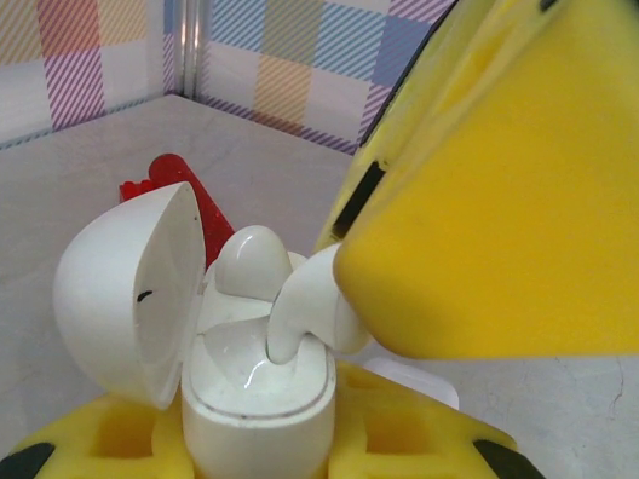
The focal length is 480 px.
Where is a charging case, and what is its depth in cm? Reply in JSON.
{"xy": [148, 324], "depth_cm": 5.5}
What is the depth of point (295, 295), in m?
0.063
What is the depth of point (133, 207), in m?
0.071
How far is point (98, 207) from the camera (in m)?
0.440
